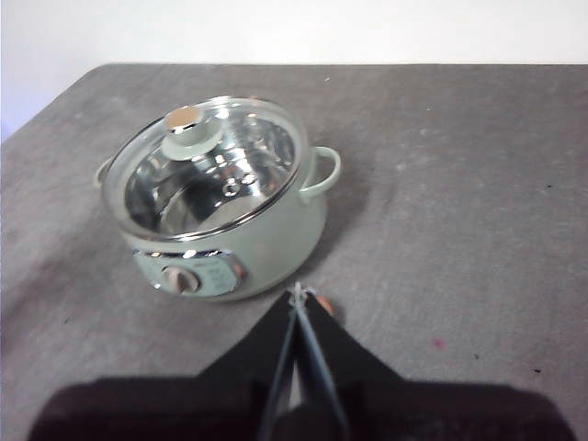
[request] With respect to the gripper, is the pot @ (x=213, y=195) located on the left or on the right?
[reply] Left
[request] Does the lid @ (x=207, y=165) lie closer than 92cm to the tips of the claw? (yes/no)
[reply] Yes
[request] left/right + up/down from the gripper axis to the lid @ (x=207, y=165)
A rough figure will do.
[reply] Left by 12cm, down by 6cm
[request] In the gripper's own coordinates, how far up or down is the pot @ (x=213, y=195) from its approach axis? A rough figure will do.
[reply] Down by 10cm
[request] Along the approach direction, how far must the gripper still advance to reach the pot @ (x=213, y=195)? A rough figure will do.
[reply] Around 42cm
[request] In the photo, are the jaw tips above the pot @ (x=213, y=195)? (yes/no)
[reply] No
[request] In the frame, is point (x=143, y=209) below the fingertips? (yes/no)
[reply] No
